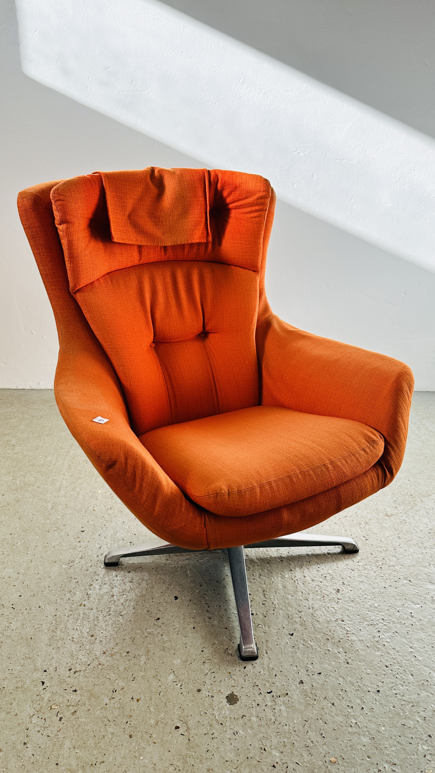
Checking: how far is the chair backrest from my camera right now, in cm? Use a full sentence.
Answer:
The chair backrest has a depth from the camera of 169 cm.
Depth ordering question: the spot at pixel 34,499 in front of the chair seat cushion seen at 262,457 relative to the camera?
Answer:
No.
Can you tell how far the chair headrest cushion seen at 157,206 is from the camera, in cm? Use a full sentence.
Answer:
The chair headrest cushion seen at 157,206 lies at roughly 163 cm from the camera.
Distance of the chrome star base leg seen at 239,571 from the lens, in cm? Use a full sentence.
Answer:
From where the picture was taken, the chrome star base leg seen at 239,571 is about 146 cm away.
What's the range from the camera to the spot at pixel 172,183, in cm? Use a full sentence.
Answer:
The z-distance from the camera to the spot at pixel 172,183 is 165 cm.
